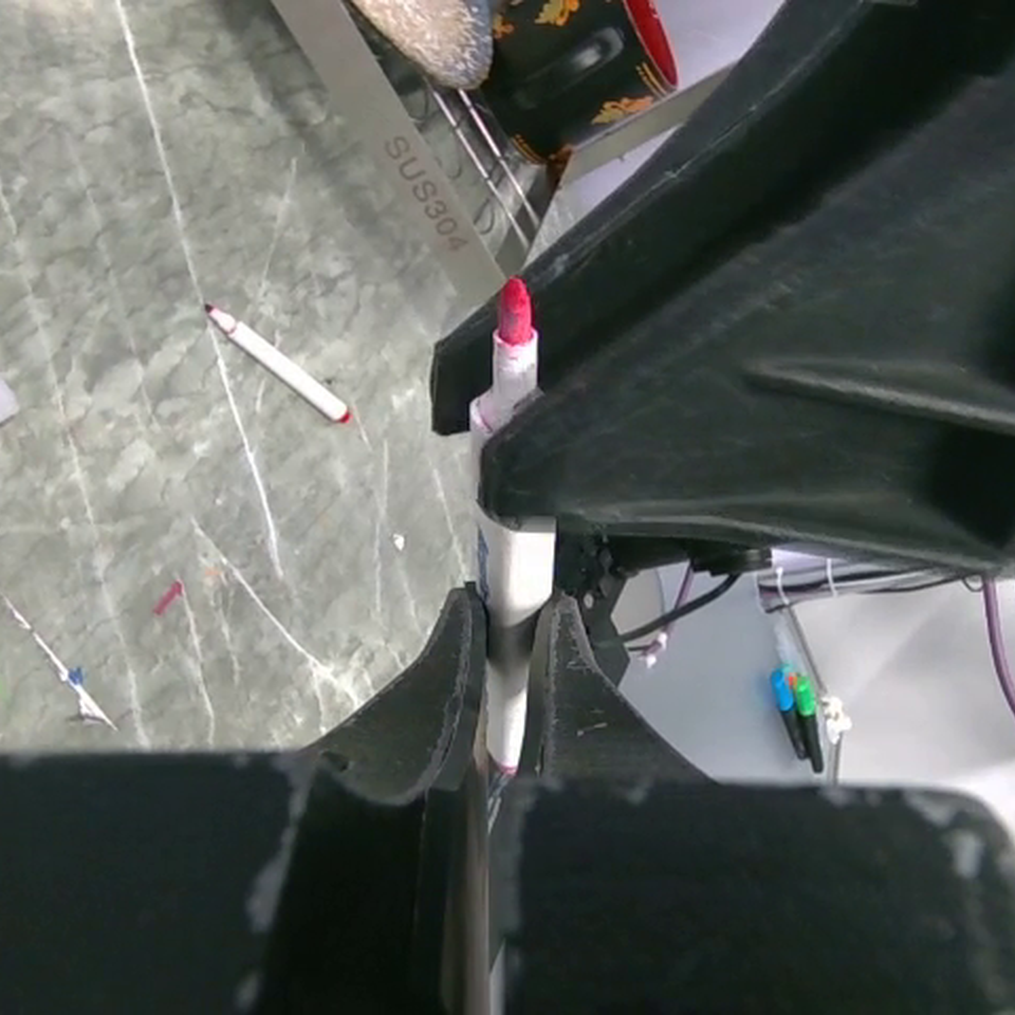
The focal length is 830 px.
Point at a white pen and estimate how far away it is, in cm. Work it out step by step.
Position in the image: (318, 396)
Edges: (204, 305), (348, 419)
Size in the image = sqrt((348 - 204)^2 + (419 - 305)^2) = 184 px
Physical size: about 8.5 cm
Depth = focal length * physical size / size in the image = 830 * 8.5 / 184 = 38.3 cm
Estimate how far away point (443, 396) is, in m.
0.122
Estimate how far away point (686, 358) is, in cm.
9.8
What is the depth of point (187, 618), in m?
0.323
